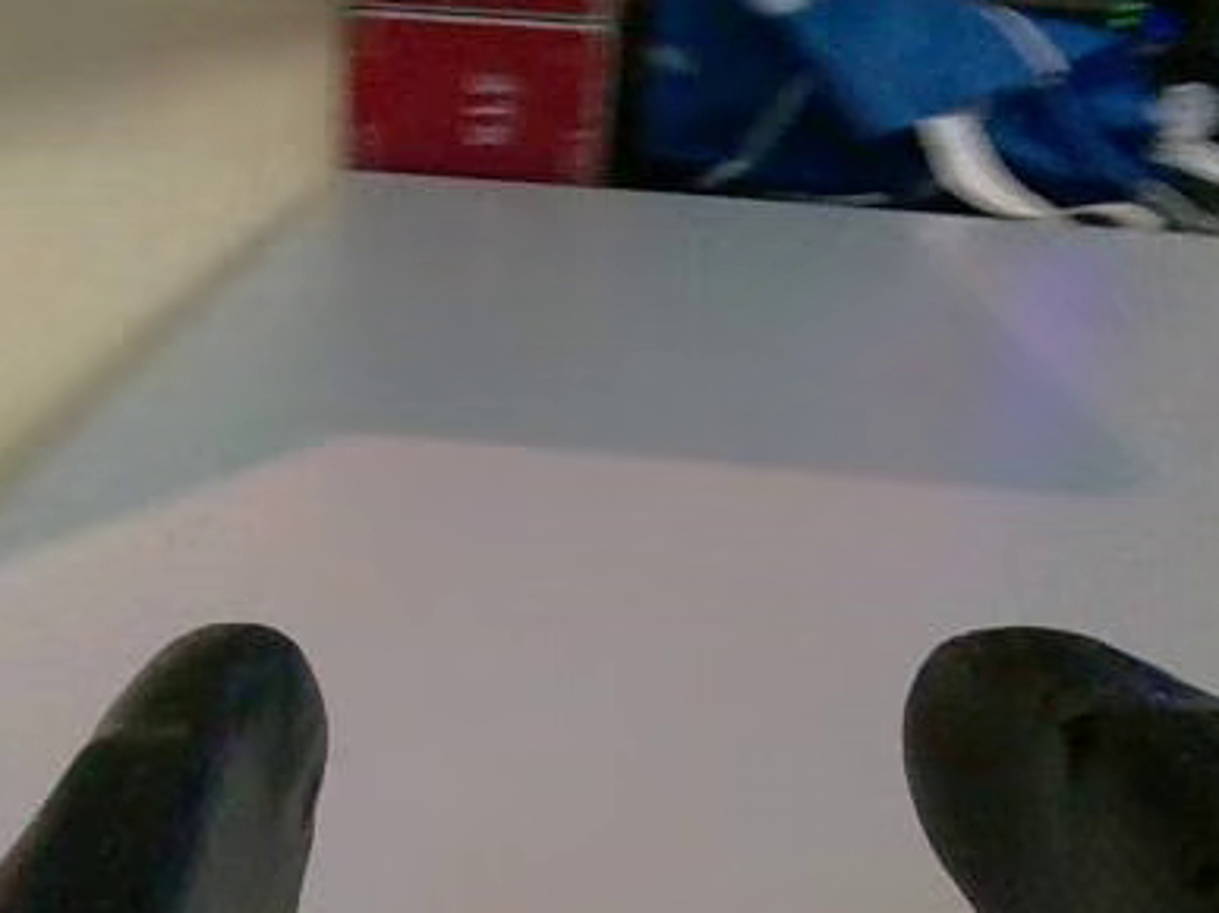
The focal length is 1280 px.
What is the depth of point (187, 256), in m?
0.533
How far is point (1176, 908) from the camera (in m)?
0.069
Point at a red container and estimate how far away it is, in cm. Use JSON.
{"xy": [474, 96], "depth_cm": 80.6}
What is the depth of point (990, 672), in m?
0.092
